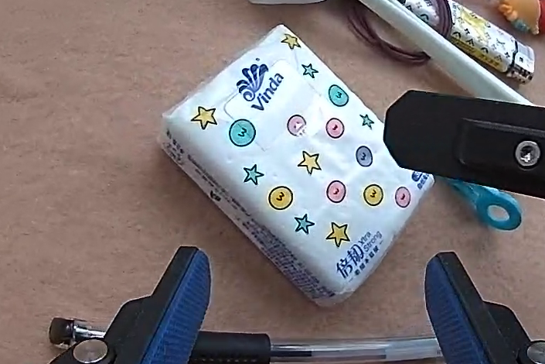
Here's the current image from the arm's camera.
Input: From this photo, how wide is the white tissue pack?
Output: 0.071m.
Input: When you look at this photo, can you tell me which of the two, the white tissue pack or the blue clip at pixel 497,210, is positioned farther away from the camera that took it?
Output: The blue clip.
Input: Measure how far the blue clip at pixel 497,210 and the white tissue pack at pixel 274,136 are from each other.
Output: 0.107m.
